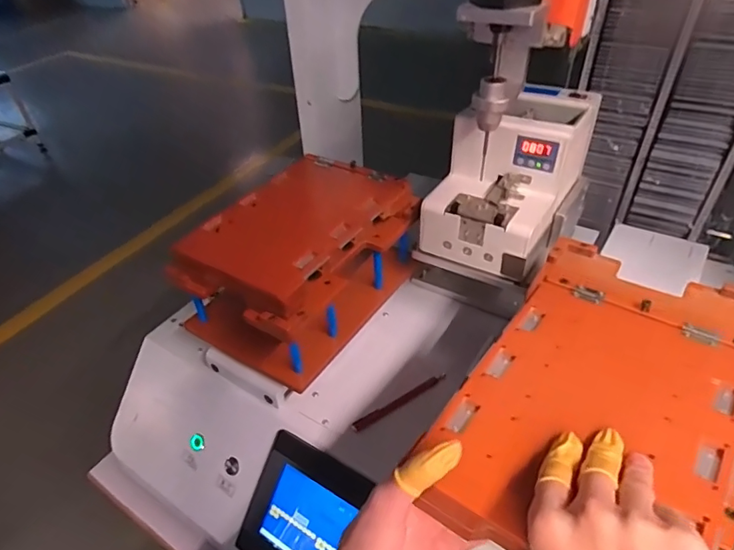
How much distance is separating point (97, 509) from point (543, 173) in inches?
44.78

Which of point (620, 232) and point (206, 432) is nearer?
point (206, 432)

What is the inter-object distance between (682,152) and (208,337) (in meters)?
1.17

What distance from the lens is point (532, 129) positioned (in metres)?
0.55

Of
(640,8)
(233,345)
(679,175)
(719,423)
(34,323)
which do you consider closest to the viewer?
(719,423)

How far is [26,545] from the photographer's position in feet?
3.14

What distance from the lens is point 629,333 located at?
0.41m

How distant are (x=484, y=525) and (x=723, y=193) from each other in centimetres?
118.4

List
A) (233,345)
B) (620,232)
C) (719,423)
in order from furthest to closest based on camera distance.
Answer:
1. (620,232)
2. (233,345)
3. (719,423)

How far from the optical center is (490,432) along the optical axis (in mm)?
339

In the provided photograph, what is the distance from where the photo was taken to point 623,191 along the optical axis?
4.293 feet

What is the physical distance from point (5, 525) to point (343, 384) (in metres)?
0.91

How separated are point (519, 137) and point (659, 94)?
810 millimetres

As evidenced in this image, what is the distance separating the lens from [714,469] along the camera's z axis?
0.32m

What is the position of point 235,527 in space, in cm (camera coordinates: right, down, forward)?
(-15.4, 29.2, 55.4)

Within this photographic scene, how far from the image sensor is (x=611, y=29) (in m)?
1.12

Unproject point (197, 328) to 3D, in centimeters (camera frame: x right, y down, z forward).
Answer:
(-21.4, 6.7, 60.9)

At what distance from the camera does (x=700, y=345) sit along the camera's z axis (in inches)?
15.66

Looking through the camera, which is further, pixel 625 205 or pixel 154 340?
pixel 625 205

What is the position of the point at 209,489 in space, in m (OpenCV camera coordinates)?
(-0.191, 0.260, 0.579)

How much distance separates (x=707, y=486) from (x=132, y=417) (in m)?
0.62

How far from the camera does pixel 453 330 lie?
2.165 feet

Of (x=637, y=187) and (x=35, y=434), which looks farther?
(x=637, y=187)
